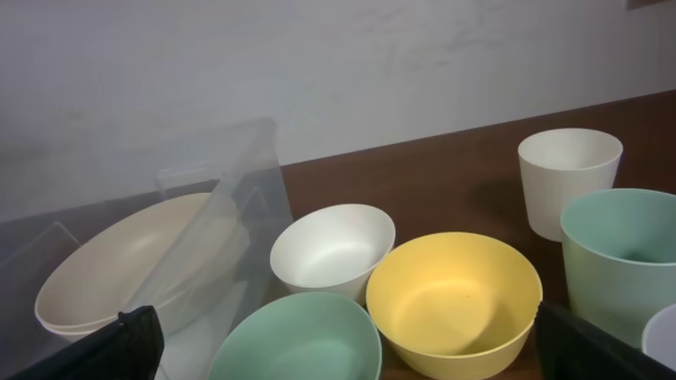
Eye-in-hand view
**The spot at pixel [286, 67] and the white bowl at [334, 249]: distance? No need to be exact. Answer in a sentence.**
The Euclidean distance from the spot at pixel [286, 67] to the white bowl at [334, 249] measures 31 centimetres.

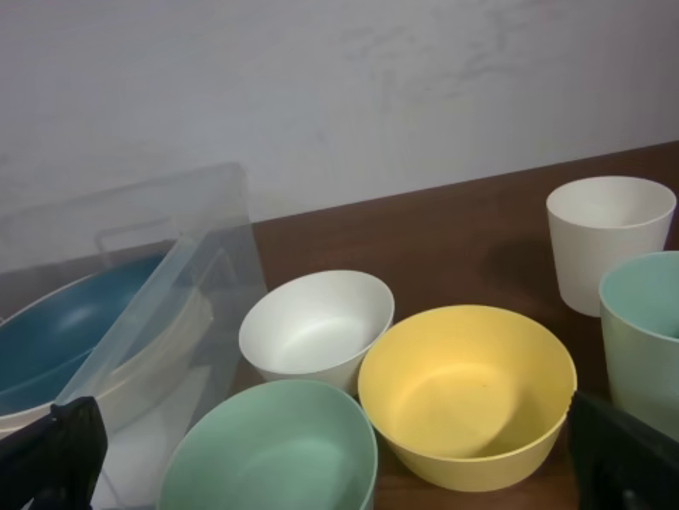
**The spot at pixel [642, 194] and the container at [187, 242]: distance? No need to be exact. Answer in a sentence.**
The Euclidean distance from the spot at pixel [642, 194] to the container at [187, 242] measures 32 centimetres.

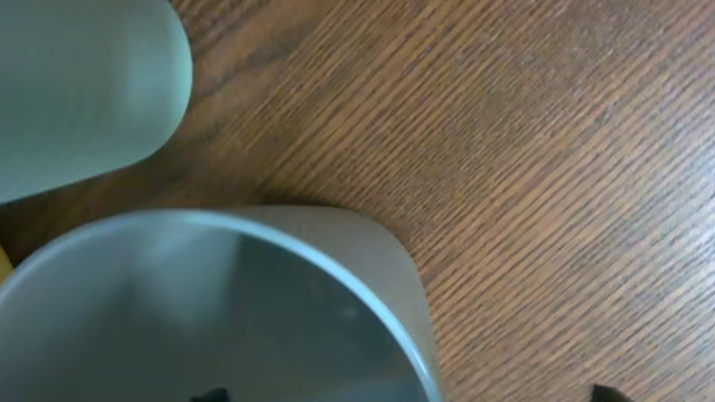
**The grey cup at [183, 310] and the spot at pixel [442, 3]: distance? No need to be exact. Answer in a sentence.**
The Euclidean distance from the grey cup at [183, 310] to the spot at pixel [442, 3] measures 10 centimetres.

